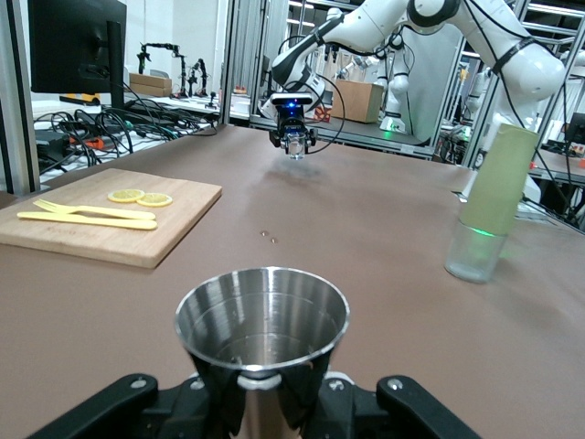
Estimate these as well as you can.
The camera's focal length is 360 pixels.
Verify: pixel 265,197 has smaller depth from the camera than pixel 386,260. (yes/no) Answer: No.
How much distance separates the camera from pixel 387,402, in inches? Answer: Approximately 3.9 inches.
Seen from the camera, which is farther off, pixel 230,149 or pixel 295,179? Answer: Pixel 230,149.
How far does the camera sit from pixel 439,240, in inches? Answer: Approximately 27.4 inches.
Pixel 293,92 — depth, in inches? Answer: Approximately 36.0 inches.
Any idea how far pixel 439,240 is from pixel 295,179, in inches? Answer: Approximately 16.1 inches.
